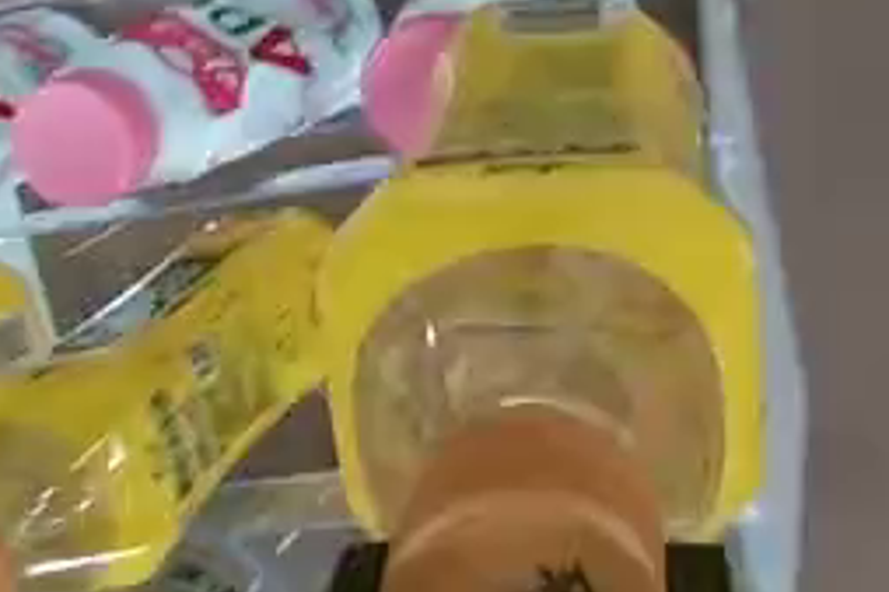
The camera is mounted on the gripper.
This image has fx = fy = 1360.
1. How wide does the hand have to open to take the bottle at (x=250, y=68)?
2.1 inches.
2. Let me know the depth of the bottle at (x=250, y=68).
18.1 inches.
